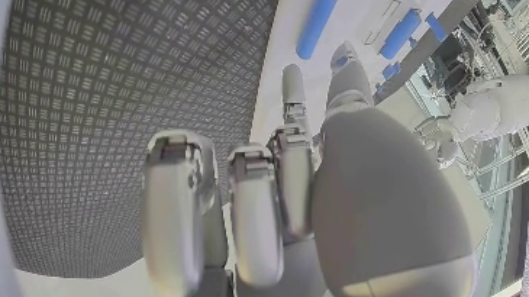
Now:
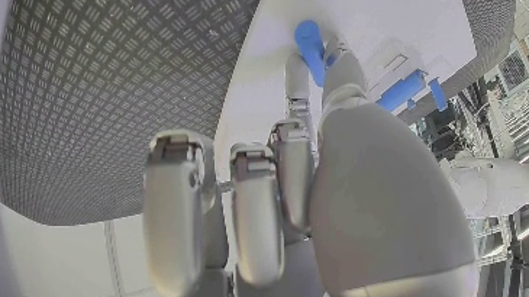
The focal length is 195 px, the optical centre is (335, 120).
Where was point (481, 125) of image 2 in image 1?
[488, 48]
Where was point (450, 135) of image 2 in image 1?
[460, 68]
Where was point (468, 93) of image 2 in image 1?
[470, 21]
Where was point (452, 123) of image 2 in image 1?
[460, 56]
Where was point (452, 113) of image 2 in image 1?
[458, 46]
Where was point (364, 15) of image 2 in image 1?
out of view
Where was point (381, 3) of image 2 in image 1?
out of view
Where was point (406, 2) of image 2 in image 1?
out of view
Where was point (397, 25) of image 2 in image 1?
out of view
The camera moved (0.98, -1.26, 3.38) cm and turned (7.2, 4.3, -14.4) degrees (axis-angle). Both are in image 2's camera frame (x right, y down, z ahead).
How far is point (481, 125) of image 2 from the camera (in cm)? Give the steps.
In image 1: (488, 48)
Lens distortion: too large to triangulate
Depth ≈ 69.3 cm
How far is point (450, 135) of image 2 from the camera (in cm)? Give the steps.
In image 1: (460, 68)
Lens distortion: too large to triangulate
Depth ≈ 167.4 cm
